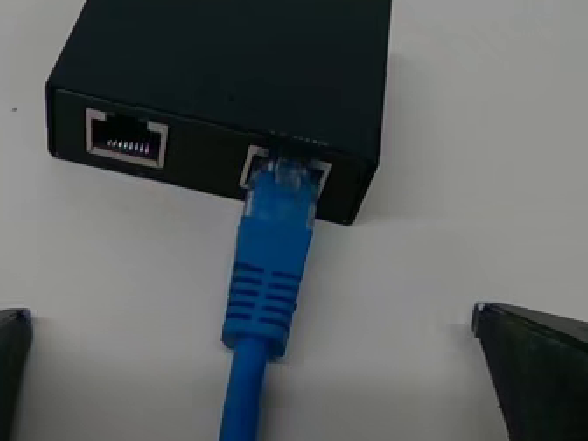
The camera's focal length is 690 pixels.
Compared with the point at (18, 123), is the point at (49, 354) farther from the camera? Write 1 for yes and 0 for no. 0
camera to the point at (128, 30) distance pls 11.9 centimetres.
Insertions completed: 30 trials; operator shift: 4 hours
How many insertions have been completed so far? 30 trials
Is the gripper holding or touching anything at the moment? No, its dark fingers are apart and not touching anything.
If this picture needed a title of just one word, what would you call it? Connection
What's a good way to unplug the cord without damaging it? Press the clip and pull the plug straight out, not the cord.
